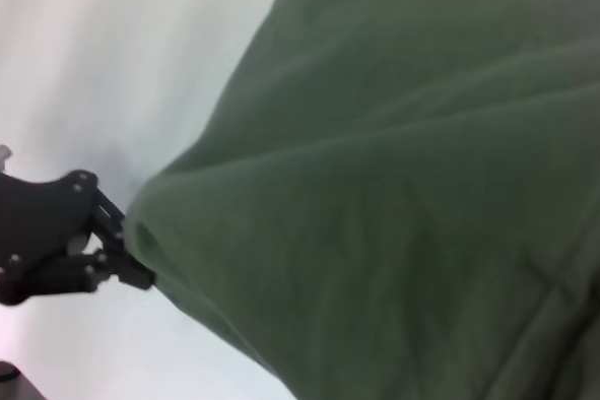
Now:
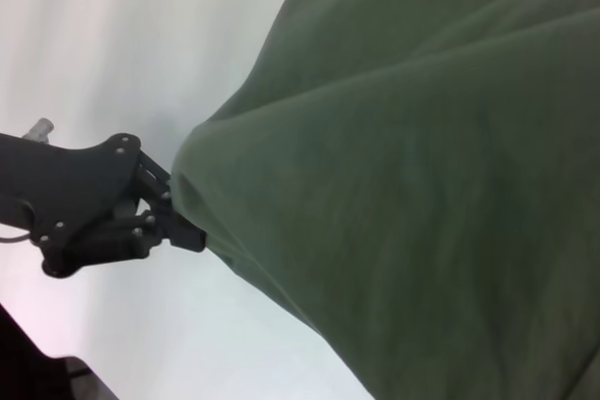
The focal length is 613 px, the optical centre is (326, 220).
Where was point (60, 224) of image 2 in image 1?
[15, 257]
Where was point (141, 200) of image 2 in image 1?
[92, 235]
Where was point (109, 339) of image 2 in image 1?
[45, 356]
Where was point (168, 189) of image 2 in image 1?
[121, 229]
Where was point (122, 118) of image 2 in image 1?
[73, 146]
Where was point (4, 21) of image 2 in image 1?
out of view
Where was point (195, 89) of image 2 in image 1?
[151, 128]
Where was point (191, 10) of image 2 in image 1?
[152, 54]
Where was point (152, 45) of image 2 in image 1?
[111, 80]
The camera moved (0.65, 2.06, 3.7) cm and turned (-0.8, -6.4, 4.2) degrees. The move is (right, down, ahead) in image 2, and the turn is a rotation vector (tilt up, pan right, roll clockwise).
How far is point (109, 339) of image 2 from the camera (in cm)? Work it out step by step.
In image 1: (45, 356)
Lens distortion: small
With the camera's turn undone = (45, 356) rotated by (0.8, 6.4, -4.2) degrees = (135, 358)
Parallax in x = 135 - 109 = 26 px
Pixels from centre = 135 - 326 = -191 px
Depth = (focal length * move right - pixels from centre * move ahead) / parallax = (613 * 0.65 - (-191) * 3.7) / 26 = (398.45 - (-706.7)) / 26 = 1105.15 / 26 = 42.5 cm
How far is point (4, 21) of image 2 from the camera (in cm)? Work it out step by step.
In image 1: out of view, so can't triangulate
Estimated depth: about 56.6 cm
